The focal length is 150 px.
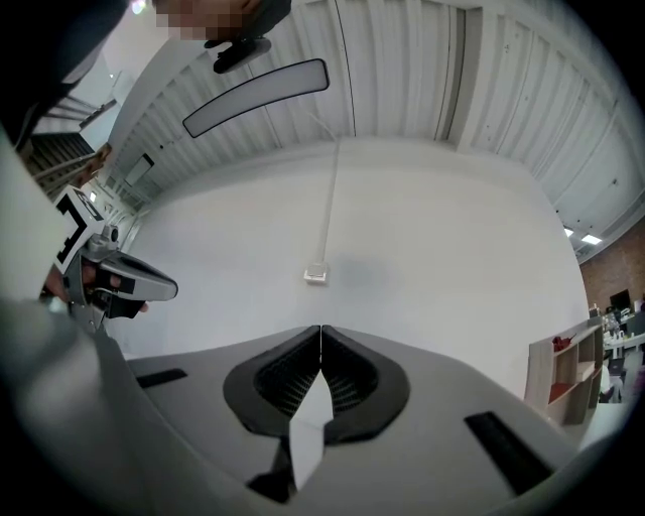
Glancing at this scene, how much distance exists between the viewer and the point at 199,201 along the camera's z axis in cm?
114.5

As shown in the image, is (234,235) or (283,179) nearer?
(234,235)

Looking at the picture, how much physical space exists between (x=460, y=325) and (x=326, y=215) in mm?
747

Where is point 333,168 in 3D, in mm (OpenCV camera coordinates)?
(57, -565, 913)

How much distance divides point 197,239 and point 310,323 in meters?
0.995

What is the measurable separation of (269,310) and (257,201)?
0.702 metres

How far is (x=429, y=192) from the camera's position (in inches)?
27.24

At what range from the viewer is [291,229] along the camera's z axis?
0.749 m

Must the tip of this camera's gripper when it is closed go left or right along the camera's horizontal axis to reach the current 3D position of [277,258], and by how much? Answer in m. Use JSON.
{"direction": "left", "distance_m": 0.210}

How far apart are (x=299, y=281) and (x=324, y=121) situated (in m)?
1.268

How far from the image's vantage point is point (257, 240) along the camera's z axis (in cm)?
76.3

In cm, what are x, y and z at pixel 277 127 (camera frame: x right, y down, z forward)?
(-40.7, -111.9, 106.8)

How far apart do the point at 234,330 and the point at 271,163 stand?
1.217m

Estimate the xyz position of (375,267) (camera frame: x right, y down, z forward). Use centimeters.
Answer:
(20.3, 4.8, 58.4)

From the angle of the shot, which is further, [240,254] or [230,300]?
[240,254]

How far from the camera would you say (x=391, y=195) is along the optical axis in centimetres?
72.9

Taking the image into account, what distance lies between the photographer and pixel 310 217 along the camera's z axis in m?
0.760

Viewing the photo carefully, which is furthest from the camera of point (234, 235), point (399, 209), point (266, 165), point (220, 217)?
point (266, 165)

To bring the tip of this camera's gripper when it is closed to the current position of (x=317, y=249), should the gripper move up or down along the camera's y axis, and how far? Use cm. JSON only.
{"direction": "up", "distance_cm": 7.9}

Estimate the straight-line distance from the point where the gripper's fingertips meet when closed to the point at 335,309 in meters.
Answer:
0.464

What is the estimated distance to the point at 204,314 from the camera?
629 millimetres

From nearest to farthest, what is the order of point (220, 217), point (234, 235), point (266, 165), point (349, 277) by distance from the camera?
1. point (349, 277)
2. point (234, 235)
3. point (220, 217)
4. point (266, 165)

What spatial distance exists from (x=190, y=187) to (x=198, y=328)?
168.6 cm

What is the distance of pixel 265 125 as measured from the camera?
1048 millimetres

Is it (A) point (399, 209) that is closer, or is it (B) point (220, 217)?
(A) point (399, 209)

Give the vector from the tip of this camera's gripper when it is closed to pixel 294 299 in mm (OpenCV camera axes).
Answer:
(-111, 125, 482)

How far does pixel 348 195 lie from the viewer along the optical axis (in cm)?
78.0
